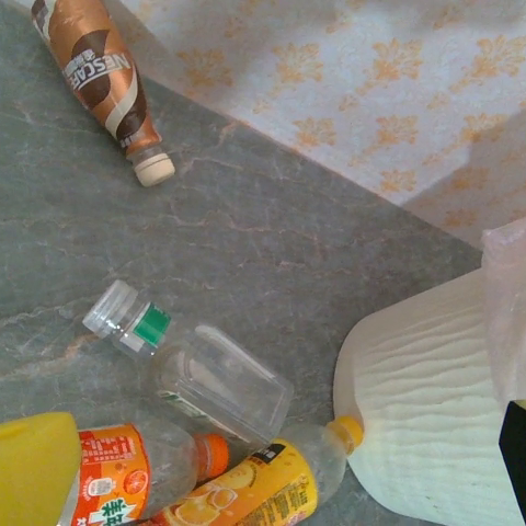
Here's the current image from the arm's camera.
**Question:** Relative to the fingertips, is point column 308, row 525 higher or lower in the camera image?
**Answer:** lower

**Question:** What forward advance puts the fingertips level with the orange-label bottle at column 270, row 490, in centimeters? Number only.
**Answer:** 13.2

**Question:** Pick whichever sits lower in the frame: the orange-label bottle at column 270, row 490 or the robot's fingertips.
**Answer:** the orange-label bottle at column 270, row 490

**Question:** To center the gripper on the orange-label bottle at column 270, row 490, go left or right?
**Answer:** left

